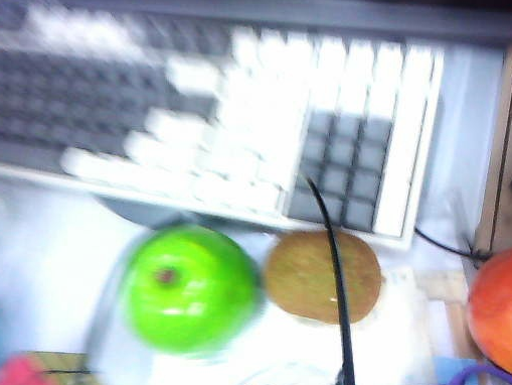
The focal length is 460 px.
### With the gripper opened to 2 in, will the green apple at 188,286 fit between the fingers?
No.

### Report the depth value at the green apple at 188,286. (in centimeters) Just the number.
24.9

